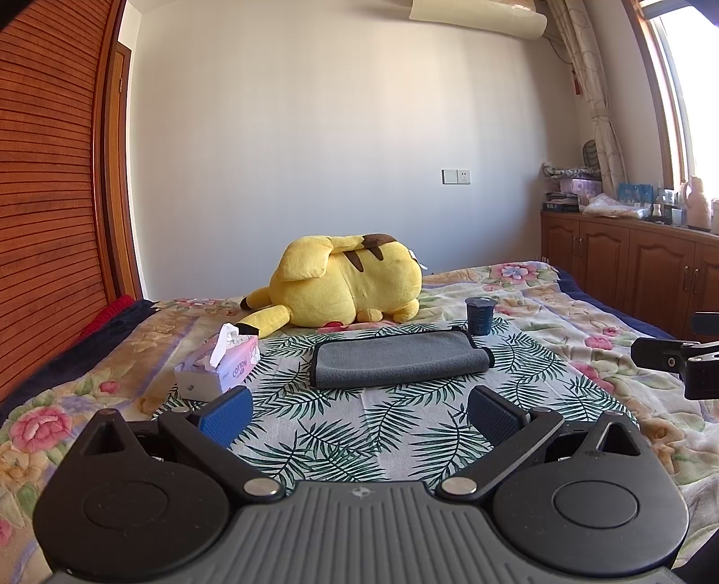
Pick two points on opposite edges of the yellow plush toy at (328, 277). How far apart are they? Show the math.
Actual size ≈ 21.0 cm
Edge pixels: (324, 236), (333, 321)
Apparent size = √((333 - 324)² + (321 - 236)²) = 85 px
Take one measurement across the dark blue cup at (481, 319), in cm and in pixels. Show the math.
Actual size ≈ 7.7 cm
Edge pixels: (481, 297), (482, 335)
Apparent size = √((482 - 481)² + (335 - 297)²) = 38 px
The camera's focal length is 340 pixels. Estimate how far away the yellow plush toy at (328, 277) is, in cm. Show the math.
Depth = focal length · actual size / apparent size = 340 · 21.0 / 85 = 84.0 cm
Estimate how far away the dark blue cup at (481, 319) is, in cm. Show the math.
Depth = focal length · actual size / apparent size = 340 · 7.7 / 38 = 68.9 cm
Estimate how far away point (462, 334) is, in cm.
62.2
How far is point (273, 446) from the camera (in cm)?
36.4
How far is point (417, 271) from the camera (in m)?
0.82
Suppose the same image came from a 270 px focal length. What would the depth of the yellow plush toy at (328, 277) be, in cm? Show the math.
Depth = focal length · actual size / apparent size = 270 · 21.0 / 85 = 66.7 cm
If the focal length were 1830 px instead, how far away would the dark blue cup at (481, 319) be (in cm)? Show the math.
Depth = focal length · actual size / apparent size = 1830 · 7.7 / 38 = 370.8 cm
